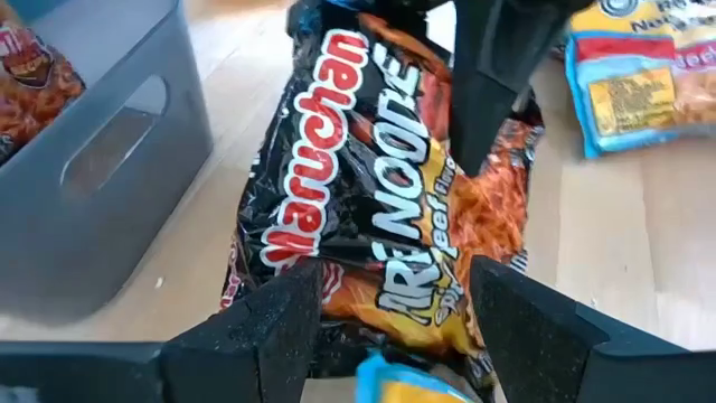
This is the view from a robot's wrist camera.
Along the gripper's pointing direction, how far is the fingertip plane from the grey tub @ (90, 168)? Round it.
Approx. 2 cm.

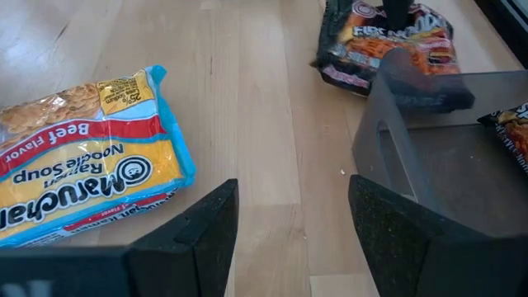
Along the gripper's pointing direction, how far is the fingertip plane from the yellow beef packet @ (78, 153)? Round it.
Approx. 8 cm.

